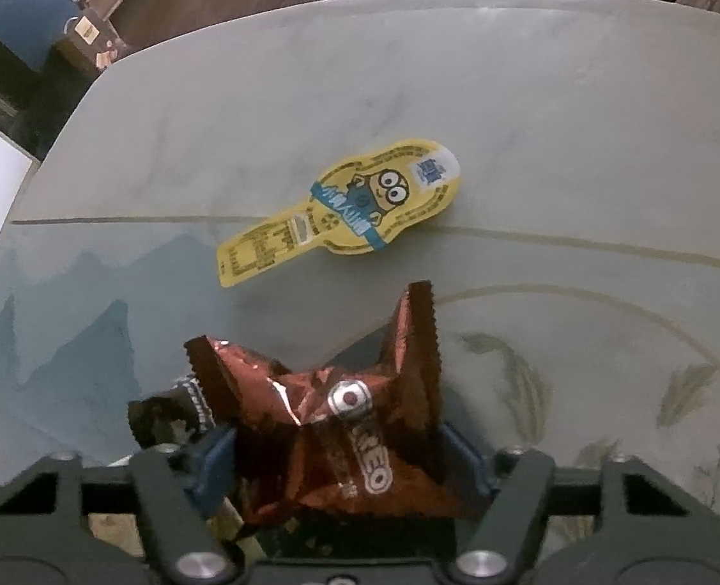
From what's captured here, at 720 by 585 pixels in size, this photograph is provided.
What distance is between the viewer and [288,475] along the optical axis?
12.5 centimetres

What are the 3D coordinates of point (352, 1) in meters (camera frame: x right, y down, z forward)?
(-0.003, -0.207, 0.293)

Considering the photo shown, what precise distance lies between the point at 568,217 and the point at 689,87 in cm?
11.9

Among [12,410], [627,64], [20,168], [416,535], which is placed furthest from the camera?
[20,168]

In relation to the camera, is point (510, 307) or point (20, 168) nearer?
point (510, 307)

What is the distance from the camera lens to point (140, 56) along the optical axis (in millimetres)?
361

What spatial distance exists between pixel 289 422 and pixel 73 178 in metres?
0.313

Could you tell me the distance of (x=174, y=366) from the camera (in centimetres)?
22.5

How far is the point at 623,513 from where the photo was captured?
63mm

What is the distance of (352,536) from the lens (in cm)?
16.9

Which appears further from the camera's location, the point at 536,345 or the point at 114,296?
the point at 114,296

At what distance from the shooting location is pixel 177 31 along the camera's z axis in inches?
72.33

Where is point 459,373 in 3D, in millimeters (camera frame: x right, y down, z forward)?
(39, 32, 183)

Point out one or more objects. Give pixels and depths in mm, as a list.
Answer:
- round table (577, 93): 214 mm
- red-brown Oreo packet (342, 419): 125 mm

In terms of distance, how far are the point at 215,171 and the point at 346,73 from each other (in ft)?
0.320

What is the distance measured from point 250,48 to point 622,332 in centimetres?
29.7

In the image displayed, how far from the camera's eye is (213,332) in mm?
225

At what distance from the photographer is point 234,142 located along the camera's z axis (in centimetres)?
27.0
